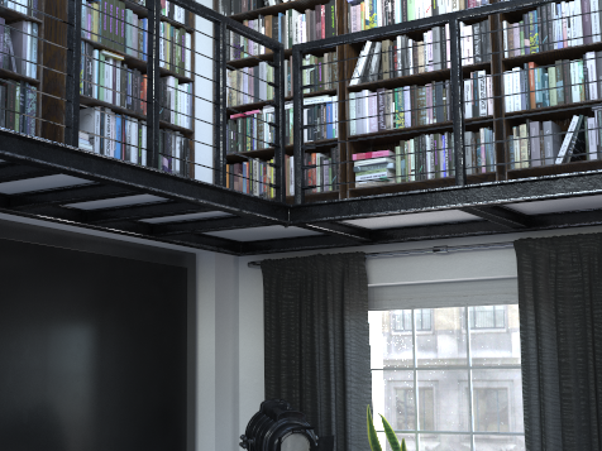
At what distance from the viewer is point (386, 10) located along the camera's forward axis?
20.4 ft

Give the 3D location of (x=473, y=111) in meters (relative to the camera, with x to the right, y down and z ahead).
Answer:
(0.89, -0.59, 5.88)

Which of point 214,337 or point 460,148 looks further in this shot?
point 214,337

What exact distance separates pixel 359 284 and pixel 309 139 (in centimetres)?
87

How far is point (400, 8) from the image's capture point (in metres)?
6.18

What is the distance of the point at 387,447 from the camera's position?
6.34 metres

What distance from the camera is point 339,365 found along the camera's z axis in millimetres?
6246

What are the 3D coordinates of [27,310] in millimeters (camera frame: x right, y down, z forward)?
(-1335, 414, 5400)

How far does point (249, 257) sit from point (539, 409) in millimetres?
1985

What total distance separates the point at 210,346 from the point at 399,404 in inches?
44.5

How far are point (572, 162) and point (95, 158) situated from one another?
244 centimetres

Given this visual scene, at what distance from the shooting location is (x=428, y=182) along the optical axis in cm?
599

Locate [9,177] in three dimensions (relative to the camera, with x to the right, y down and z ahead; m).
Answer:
(-1.15, -0.19, 4.36)

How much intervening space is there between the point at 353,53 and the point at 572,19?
126 centimetres

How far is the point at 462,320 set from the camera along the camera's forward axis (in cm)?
621

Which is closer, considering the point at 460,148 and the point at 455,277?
the point at 460,148

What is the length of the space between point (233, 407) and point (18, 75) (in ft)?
8.58

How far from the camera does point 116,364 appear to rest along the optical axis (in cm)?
594

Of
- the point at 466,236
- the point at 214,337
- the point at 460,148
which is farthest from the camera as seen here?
the point at 214,337

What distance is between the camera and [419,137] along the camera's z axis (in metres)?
6.03

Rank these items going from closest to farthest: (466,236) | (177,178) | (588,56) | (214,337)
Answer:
1. (177,178)
2. (588,56)
3. (466,236)
4. (214,337)

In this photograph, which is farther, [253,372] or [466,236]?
[253,372]

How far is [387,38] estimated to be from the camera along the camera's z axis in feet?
20.7
